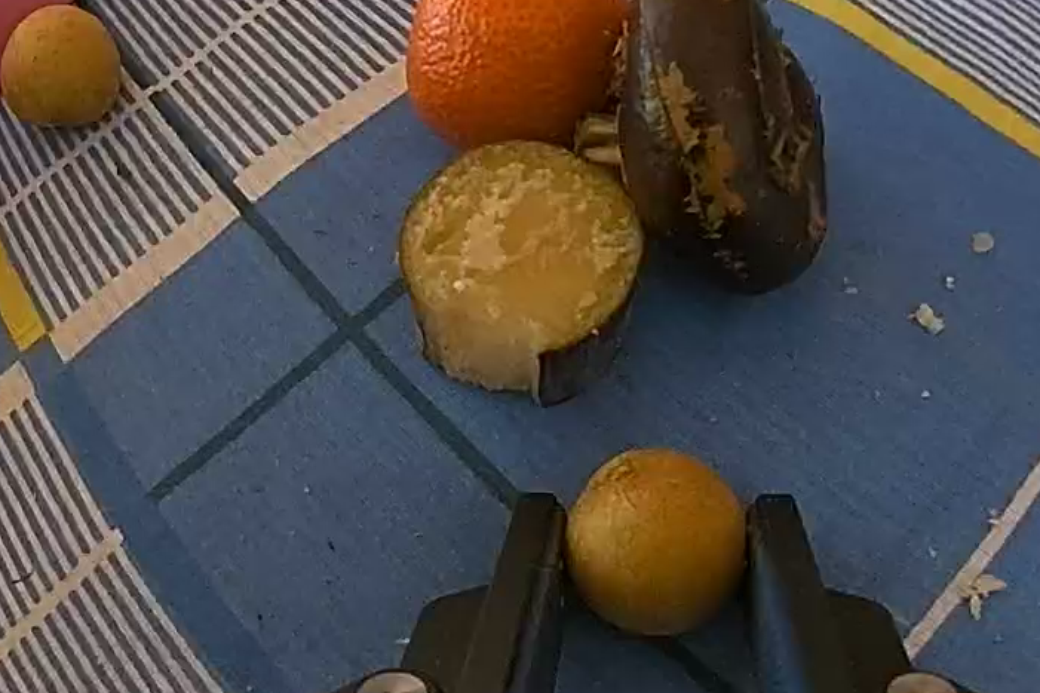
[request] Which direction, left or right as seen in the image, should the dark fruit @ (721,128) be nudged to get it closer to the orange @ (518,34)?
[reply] Left.
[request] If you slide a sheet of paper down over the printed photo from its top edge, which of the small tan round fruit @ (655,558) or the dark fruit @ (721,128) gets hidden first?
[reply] The dark fruit.
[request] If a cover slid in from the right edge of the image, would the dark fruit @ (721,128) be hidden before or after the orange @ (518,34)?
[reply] Before.
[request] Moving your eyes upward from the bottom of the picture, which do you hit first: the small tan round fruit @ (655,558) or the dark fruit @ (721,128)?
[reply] The small tan round fruit.
